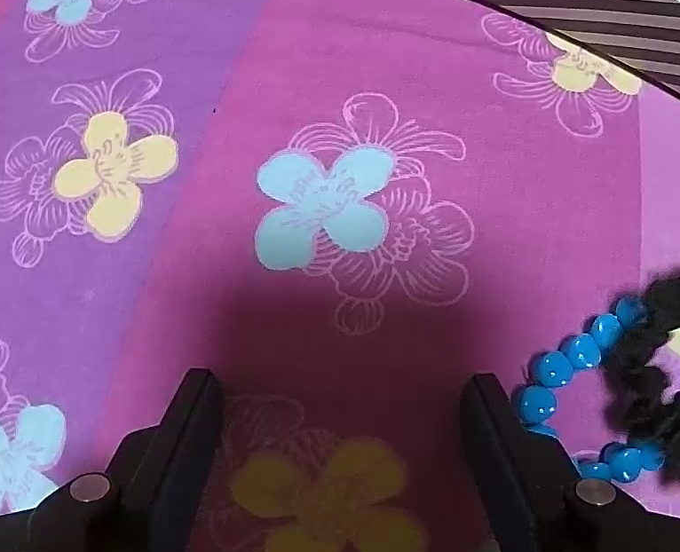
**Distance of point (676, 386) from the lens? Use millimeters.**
127mm.

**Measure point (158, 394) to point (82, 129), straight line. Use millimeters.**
85mm.

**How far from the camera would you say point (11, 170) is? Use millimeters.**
146mm.

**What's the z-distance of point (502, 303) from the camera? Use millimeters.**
135mm.

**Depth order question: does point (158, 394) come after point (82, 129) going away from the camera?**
No.

